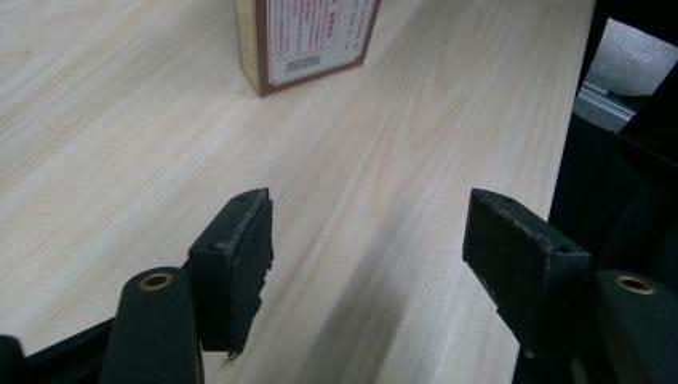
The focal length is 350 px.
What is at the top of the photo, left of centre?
It is a box with printed text on its side.
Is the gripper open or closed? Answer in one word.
Open
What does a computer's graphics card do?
A graphics card renders images and sends them to a display.
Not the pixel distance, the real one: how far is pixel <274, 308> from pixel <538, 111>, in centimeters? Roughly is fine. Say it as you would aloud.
seventeen centimetres
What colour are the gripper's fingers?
The gripper's fingers are black.
